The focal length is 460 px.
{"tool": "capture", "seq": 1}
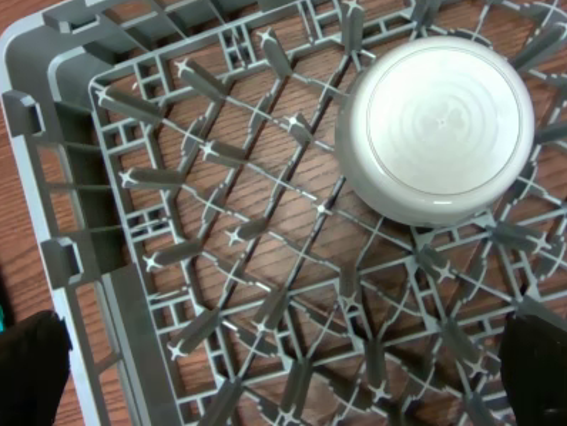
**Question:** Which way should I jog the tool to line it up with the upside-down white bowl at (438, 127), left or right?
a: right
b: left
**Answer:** a

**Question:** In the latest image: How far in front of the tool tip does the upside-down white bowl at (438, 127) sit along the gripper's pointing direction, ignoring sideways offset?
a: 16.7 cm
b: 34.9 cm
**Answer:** a

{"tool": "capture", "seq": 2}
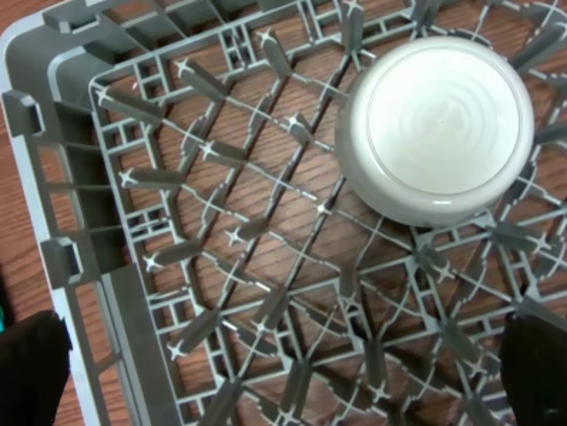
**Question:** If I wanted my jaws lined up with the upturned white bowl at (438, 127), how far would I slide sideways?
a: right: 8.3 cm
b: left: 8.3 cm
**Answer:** a

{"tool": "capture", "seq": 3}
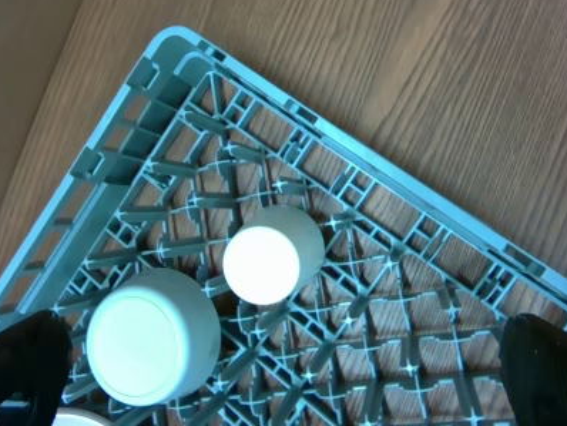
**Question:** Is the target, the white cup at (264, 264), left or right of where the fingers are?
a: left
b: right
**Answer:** a

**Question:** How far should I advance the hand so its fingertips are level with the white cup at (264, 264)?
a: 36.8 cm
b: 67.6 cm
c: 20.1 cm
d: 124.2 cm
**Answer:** c

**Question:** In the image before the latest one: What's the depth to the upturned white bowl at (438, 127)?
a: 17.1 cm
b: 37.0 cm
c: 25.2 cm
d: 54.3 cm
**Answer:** c

